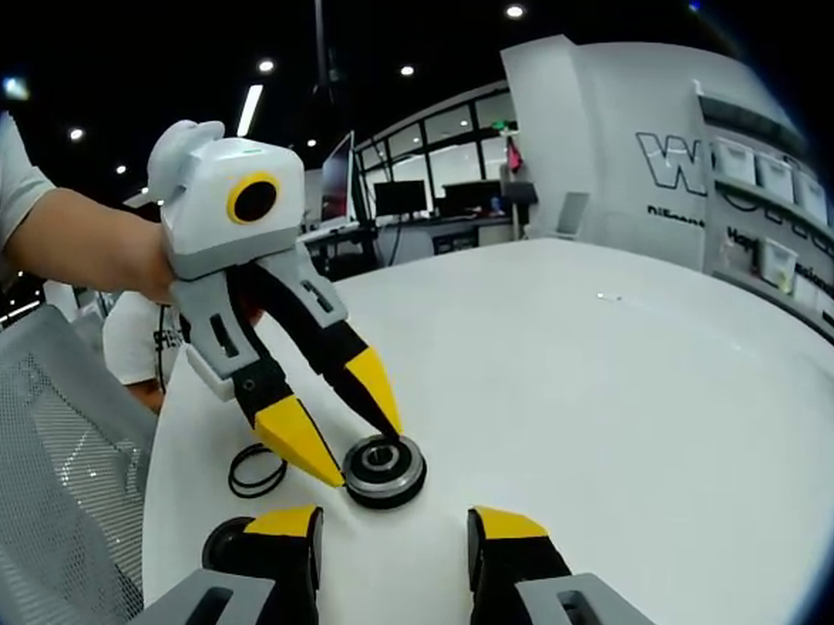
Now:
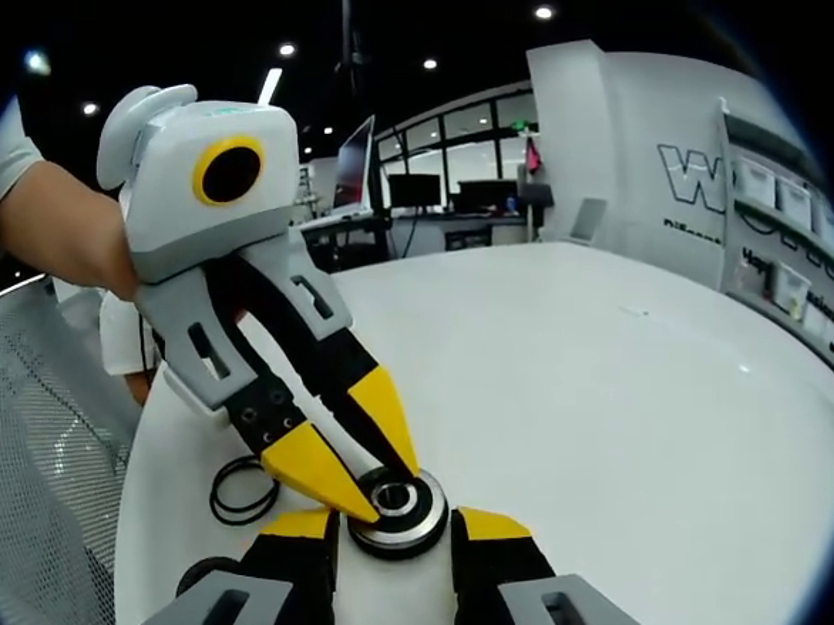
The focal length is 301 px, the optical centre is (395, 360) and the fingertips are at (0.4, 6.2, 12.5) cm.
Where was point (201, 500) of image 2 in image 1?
[220, 480]
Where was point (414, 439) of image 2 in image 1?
[400, 407]
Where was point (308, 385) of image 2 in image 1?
[313, 366]
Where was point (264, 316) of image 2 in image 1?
[277, 313]
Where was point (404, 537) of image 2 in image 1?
[387, 487]
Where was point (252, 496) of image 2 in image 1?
[264, 473]
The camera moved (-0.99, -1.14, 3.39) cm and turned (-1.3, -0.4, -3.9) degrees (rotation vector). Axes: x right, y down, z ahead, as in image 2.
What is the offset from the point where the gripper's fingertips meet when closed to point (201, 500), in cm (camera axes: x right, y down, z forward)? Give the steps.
Match in image 1: (220, 480)
Lens distortion: too large to triangulate
Depth ≈ 13.2 cm
Right of the camera ≈ -11.0 cm
Down from the camera ≈ 8.0 cm
Offset = (right, down, depth) - fingertips = (-11.0, 8.0, 13.2) - (0.4, 6.2, 12.5) = (-11.4, 1.8, 0.7) cm
Between the fingers? no
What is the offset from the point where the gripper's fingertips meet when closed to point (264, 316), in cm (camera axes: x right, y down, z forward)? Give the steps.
Match in image 1: (277, 313)
Lens distortion: too large to triangulate
Depth ≈ 13.1 cm
Right of the camera ≈ -6.2 cm
Down from the camera ≈ -2.0 cm
Offset = (right, down, depth) - fingertips = (-6.2, -2.0, 13.1) - (0.4, 6.2, 12.5) = (-6.6, -8.2, 0.6) cm
Between the fingers? no
